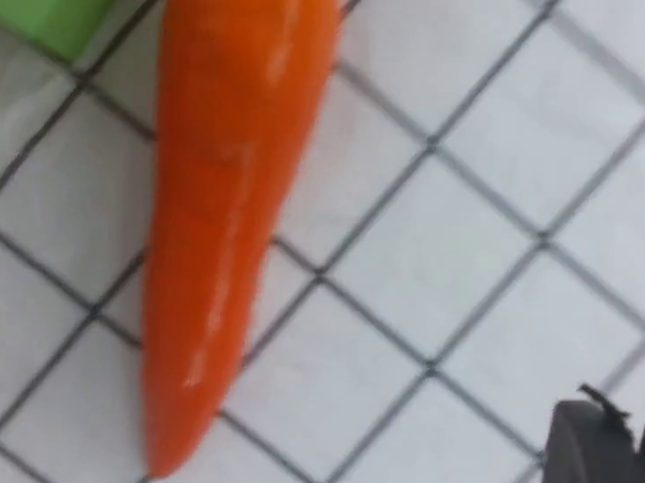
Q: Check if the orange carrot at (x=232, y=194) is closer to camera than the spot at pixel (x=12, y=348).
A: Yes.
Q: How much distance lies between the spot at pixel (x=626, y=248) and the orange carrot at (x=232, y=194), point to point, in mm? Number only.
A: 112
Q: Guess how far the spot at pixel (x=412, y=229) is from the lens. In mm, please. Number only.
A: 225
Q: how about the spot at pixel (x=237, y=262), is it farther than 100 millimetres from the camera
A: Yes.
Q: From where the camera sits, does the spot at pixel (x=235, y=113) lie nearer than the spot at pixel (x=626, y=248)?
A: Yes.
Q: In this picture, how far from the camera is the spot at pixel (x=349, y=320), in mm? Number only.
A: 227
Q: If you measured straight from the spot at pixel (x=412, y=229) to the spot at pixel (x=235, y=113) with a ruler, what would you get, in mm? Number only.
A: 65
